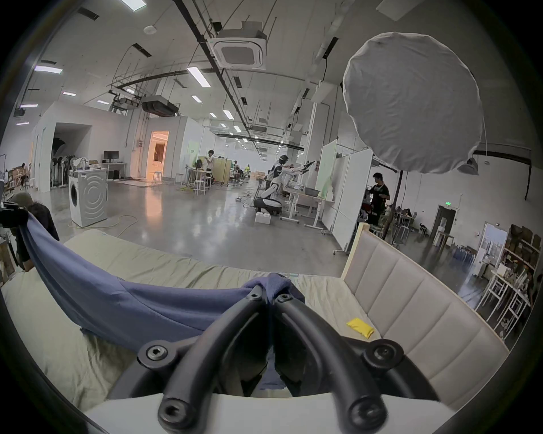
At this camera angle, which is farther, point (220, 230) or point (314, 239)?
point (314, 239)

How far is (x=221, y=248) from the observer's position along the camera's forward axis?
81.69 inches

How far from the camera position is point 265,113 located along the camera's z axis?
660.5 cm

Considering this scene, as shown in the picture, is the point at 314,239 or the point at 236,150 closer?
the point at 314,239

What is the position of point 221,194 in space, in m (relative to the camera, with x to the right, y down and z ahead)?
(-1.700, -0.771, 5.336)

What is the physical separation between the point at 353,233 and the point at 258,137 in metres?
6.088

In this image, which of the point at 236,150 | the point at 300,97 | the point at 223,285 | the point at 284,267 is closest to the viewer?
the point at 223,285

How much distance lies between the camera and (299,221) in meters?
4.024

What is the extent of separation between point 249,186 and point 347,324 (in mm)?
6536

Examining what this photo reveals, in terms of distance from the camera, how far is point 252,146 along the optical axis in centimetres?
653.2

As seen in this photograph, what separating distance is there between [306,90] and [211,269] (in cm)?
667.8

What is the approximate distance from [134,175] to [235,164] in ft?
15.452

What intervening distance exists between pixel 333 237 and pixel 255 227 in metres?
1.690

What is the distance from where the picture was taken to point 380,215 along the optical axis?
3249 mm

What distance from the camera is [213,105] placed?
5.826m

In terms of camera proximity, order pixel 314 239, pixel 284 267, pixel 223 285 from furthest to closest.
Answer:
pixel 314 239 > pixel 284 267 > pixel 223 285

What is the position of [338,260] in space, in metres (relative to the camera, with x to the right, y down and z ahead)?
(1.029, 0.670, 2.301)

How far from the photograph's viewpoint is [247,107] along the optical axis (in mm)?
6411

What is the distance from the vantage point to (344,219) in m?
2.751

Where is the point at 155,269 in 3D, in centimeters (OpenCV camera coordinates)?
(-60.7, 27.3, 67.6)

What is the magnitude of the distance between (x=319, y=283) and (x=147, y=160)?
311.14 inches

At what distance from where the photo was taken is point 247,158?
258.33 inches

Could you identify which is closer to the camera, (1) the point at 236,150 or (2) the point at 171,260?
(2) the point at 171,260
